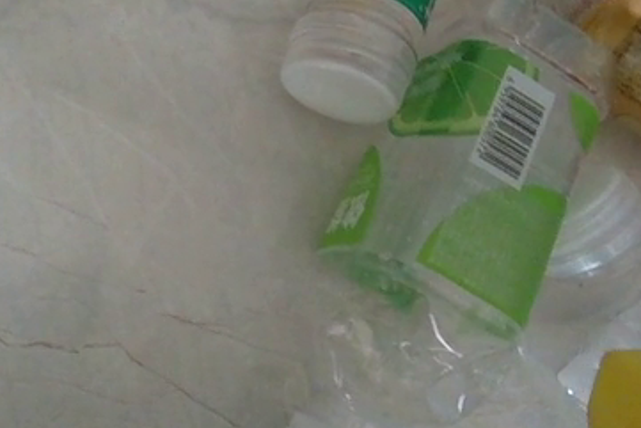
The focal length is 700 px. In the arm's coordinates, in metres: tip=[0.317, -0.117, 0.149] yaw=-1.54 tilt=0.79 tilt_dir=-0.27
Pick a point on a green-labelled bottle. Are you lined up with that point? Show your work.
Green-labelled bottle: at (467, 205)
Where the gripper would land if it went straight down: (115, 359)
Gap right in the picture ≈ 0.085 m
Gap up in the picture ≈ 0.040 m
Picture right, in the arm's axes = (cos(yaw), sin(yaw)) = (cos(-1.54), sin(-1.54)) = (0.031, -1.000)
Picture up, in the arm's axes = (-sin(yaw), cos(yaw)) = (1.000, 0.031)
Move = gap right × picture right + gap up × picture up = 0.085 × (0.031, -1.000) + 0.040 × (1.000, 0.031) = (0.043, -0.084) m
Target = tip + move = (0.317, -0.117) + (0.043, -0.084) = (0.360, -0.201) m
Distance to move = √(0.043² + (-0.084)²) = 0.094 m
Lined up (within 0.02 m)? 0.094 ≥ 0.02, so no
